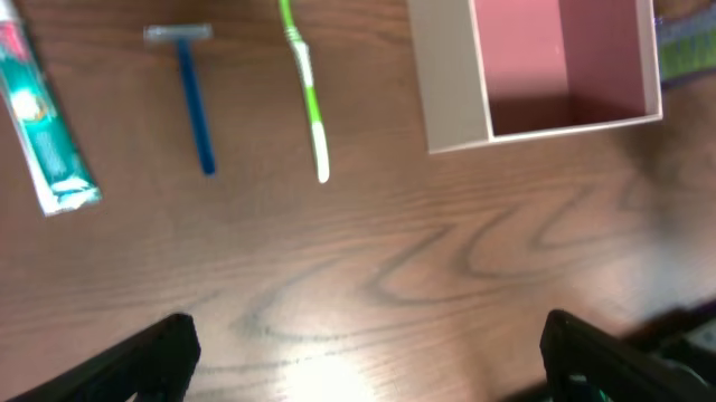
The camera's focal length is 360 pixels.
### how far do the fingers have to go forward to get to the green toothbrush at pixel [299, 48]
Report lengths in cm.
26.2 cm.

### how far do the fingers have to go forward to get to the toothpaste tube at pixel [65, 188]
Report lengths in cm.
16.2 cm.

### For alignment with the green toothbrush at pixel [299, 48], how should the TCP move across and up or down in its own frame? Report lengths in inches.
Left 2.1 in, up 2.1 in.

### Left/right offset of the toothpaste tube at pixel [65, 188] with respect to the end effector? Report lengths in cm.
Left 21.0 cm.

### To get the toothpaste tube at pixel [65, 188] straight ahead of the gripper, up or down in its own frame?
Down.

